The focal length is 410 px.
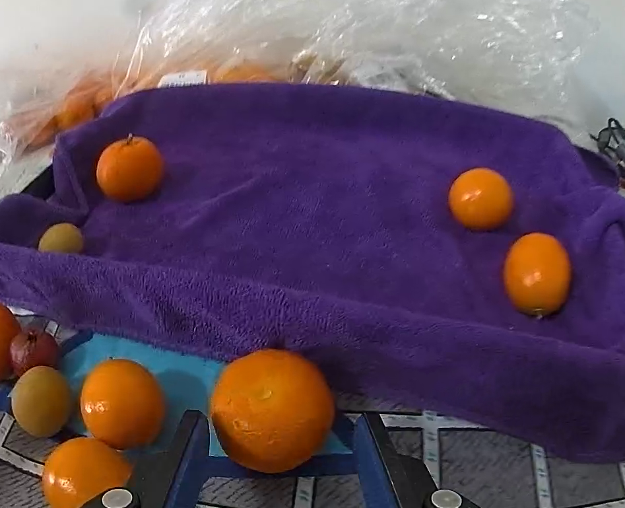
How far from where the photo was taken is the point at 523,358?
0.11 m

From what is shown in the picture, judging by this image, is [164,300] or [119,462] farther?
[164,300]

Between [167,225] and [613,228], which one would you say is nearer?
[613,228]

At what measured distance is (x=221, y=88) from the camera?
0.949 feet

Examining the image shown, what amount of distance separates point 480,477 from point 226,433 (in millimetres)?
86

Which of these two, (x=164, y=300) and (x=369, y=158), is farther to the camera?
(x=369, y=158)

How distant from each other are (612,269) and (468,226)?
0.251 ft

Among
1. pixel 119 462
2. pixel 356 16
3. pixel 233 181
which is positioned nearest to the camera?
pixel 119 462

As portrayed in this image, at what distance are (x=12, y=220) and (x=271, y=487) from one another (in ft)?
0.65

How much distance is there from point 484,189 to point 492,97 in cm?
18.4

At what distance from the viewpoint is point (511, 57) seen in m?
0.31

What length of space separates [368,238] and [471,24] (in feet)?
0.82

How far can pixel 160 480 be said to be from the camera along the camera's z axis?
0.07 m

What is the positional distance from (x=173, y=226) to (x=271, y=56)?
0.22 m

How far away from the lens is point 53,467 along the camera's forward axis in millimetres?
91

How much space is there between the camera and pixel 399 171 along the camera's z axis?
0.789 ft

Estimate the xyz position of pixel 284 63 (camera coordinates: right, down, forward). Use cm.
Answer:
(-2.2, -17.7, 34.6)

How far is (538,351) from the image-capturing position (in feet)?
0.36

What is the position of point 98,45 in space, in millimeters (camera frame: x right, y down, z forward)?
(-243, -259, 392)

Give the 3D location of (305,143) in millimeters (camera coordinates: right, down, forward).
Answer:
(-4, -76, 271)

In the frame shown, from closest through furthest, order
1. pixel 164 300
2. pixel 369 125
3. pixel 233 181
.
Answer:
1. pixel 164 300
2. pixel 233 181
3. pixel 369 125

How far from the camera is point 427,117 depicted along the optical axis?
26.4cm

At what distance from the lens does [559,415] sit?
0.11 metres
